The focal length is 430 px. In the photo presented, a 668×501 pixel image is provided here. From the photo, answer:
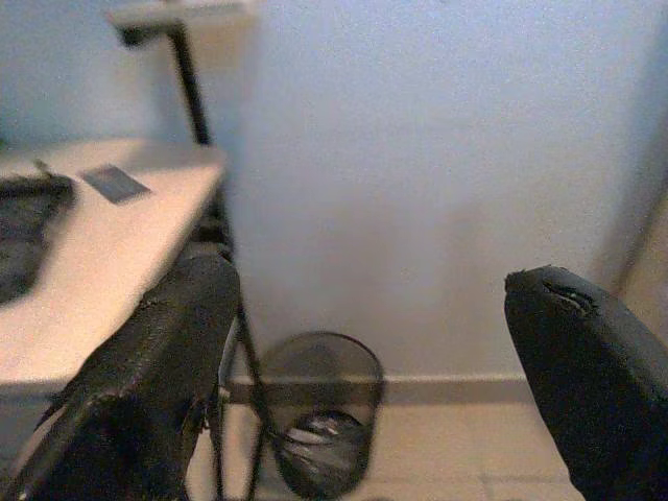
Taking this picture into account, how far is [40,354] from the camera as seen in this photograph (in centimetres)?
30.2

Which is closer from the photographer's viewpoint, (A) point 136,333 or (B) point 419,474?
(A) point 136,333

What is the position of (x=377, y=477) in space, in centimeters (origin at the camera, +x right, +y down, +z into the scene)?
(8.0, 45.5, 86.3)

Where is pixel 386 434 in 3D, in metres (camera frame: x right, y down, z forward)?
(0.106, 0.397, 0.929)

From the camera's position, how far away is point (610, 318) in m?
0.072

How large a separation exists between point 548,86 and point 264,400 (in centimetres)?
80.8

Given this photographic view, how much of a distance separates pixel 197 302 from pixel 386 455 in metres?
0.928

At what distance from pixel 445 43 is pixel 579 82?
0.201 meters

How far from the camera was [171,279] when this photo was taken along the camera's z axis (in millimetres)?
84

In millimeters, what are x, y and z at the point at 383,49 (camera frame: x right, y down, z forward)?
(62, -275, 580)

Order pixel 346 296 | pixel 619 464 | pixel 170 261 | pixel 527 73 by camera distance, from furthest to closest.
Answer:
pixel 346 296
pixel 527 73
pixel 170 261
pixel 619 464

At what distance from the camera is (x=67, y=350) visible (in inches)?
11.98

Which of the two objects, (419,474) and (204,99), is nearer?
(204,99)

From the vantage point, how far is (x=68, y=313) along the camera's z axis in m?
0.335

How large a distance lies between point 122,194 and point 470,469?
2.662 ft

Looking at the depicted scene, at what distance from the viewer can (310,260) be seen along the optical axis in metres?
0.777

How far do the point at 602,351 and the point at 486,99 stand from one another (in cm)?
61.9

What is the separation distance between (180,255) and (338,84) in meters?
0.338

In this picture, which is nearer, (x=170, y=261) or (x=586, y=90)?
(x=170, y=261)

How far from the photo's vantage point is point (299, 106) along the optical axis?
24.46 inches

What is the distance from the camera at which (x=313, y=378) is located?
939 millimetres

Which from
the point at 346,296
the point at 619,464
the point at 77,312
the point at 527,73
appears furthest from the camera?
the point at 346,296

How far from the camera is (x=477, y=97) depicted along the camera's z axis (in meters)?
0.612
